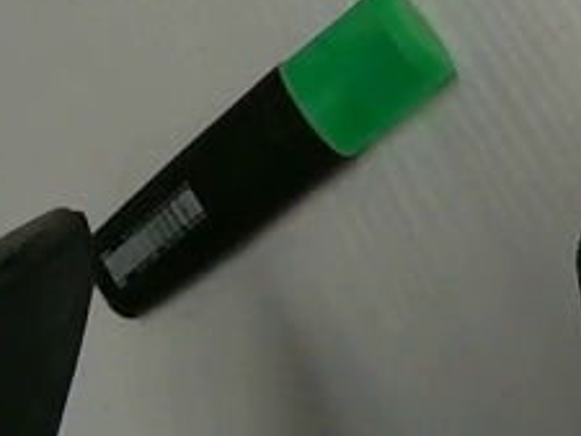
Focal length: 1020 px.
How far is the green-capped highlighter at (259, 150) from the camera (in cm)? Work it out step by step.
Real size ~ 2.5 cm
Edges: (228, 112), (296, 196)
Size in the image = sqrt((296 - 228)**2 + (196 - 112)**2) = 108 px
Depth = focal length * real size / size in the image = 1020 * 2.5 / 108 = 23.6 cm
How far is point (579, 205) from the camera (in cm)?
22.2
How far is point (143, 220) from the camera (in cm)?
24.5
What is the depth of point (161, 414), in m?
0.26
